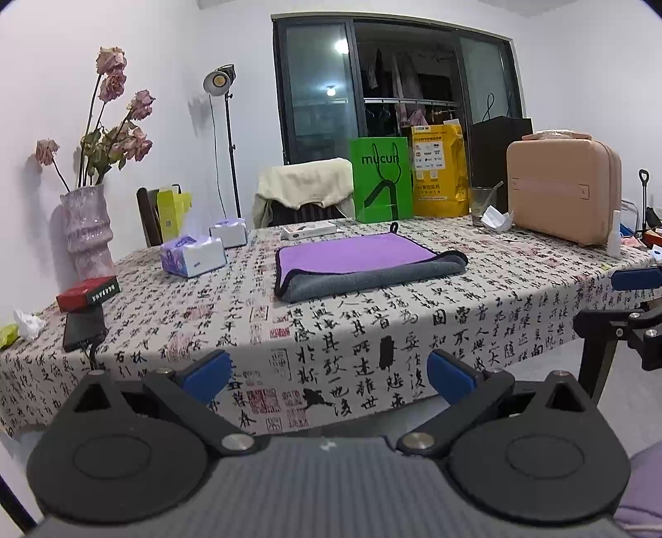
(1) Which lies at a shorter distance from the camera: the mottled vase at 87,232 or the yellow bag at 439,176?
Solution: The mottled vase.
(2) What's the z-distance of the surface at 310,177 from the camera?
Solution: About 1709 mm.
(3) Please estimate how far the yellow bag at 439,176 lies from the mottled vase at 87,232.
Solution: About 1010 mm.
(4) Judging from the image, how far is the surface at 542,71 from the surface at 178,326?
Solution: About 3520 mm.
